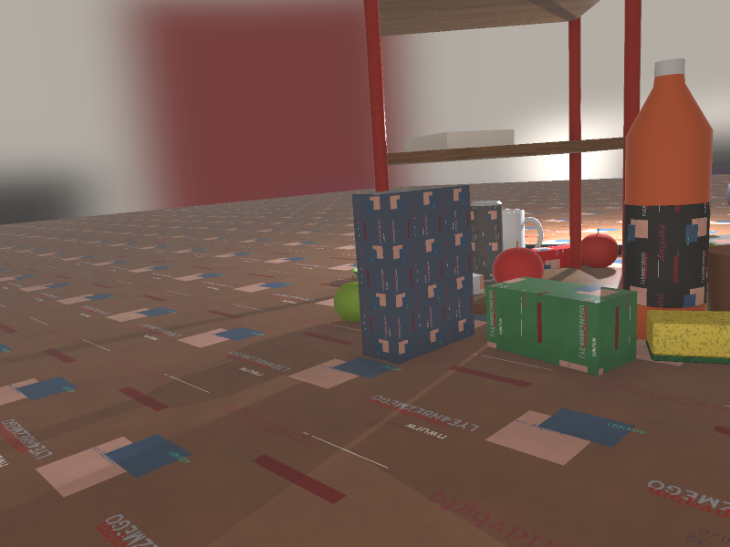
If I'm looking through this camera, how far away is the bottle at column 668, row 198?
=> The bottle at column 668, row 198 sits about 0.631 m away.
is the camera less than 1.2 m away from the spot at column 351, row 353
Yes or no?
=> Yes.
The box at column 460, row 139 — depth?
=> 0.821 m or so.
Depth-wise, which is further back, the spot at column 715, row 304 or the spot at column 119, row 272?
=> My answer is the spot at column 119, row 272.
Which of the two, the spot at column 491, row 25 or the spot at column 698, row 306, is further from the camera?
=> That's the spot at column 491, row 25.
